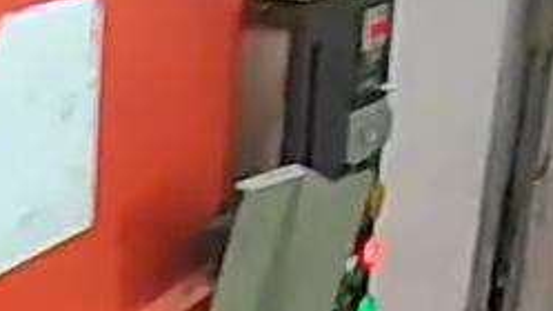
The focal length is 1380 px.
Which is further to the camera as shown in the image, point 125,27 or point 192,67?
point 192,67

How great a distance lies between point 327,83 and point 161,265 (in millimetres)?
231

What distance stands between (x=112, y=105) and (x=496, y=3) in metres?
1.041

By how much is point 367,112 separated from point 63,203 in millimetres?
464

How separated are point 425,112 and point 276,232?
3.163 ft

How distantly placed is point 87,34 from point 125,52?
76 millimetres

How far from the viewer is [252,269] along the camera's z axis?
1.089 m

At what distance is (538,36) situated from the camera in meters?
2.133

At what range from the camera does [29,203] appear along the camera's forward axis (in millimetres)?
897

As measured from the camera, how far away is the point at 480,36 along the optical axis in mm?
1950

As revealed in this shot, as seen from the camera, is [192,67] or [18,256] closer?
[18,256]

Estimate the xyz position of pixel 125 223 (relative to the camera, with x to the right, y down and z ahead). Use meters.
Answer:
(-0.115, 0.051, 1.043)

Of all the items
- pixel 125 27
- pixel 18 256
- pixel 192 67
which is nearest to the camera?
pixel 18 256

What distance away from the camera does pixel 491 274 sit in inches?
86.81

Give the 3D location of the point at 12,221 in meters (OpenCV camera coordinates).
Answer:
(-0.170, 0.042, 0.878)

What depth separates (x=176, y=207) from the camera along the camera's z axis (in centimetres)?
111.5

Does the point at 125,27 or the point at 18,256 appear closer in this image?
the point at 18,256

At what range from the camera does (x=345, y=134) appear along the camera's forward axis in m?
1.276

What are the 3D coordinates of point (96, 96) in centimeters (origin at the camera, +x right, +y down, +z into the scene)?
(-12.5, -4.1, 95.1)

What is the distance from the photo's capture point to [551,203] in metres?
2.055

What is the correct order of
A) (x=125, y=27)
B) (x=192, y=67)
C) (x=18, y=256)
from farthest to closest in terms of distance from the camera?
(x=192, y=67)
(x=125, y=27)
(x=18, y=256)

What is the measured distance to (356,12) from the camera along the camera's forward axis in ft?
4.125

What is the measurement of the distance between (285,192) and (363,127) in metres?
0.263
